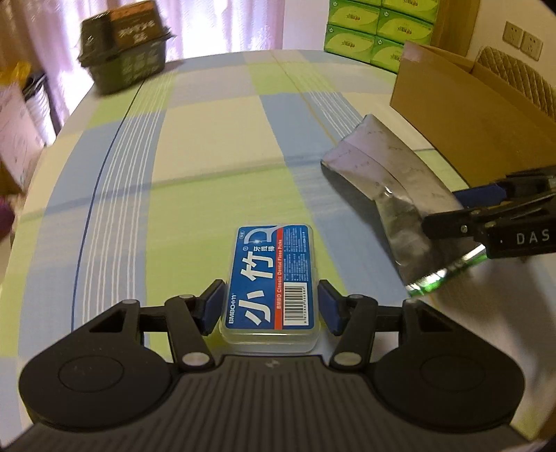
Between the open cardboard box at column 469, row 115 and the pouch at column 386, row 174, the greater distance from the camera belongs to the open cardboard box.
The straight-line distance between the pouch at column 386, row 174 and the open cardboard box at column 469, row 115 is 7.2 inches.
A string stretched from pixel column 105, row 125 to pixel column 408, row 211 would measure 16.4 inches.
